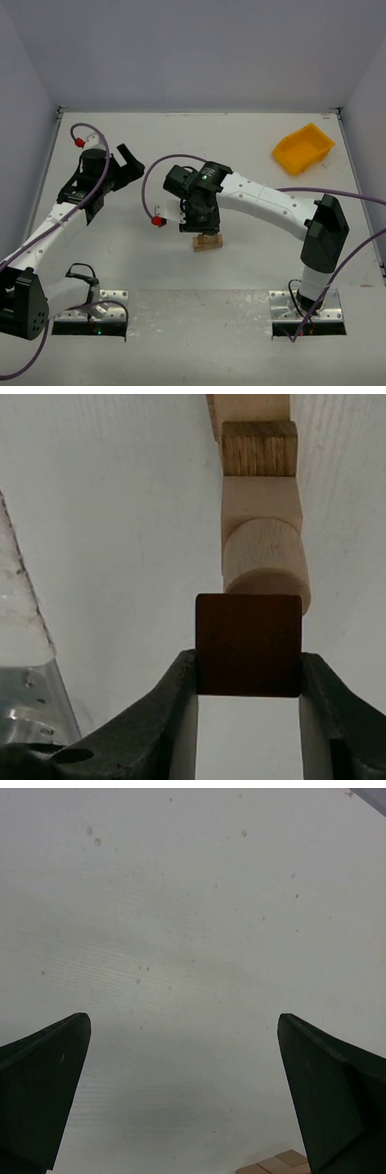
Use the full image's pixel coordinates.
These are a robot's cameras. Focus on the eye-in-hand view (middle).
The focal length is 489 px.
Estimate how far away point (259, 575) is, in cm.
15.5
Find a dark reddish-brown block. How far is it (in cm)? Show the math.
Position in the image: (249, 644)
Opposite edges: (195, 646), (300, 646)
Span in the image = 300 − 195 = 105 px
Physical span ≈ 2.9 cm
Distance from the camera = focal length × physical span ÷ span in the image = 489 × 2.9 ÷ 105 = 13.5 cm
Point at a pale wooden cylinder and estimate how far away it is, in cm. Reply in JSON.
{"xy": [269, 560], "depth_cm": 15.6}
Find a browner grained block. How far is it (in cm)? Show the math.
Position in the image: (259, 448)
Opposite edges: (221, 448), (296, 448)
Span in the image = 296 − 221 = 75 px
Physical span ≈ 2.9 cm
Distance from the camera = focal length × physical span ÷ span in the image = 489 × 2.9 ÷ 75 = 18.9 cm
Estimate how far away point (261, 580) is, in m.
0.15
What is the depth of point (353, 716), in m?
0.09
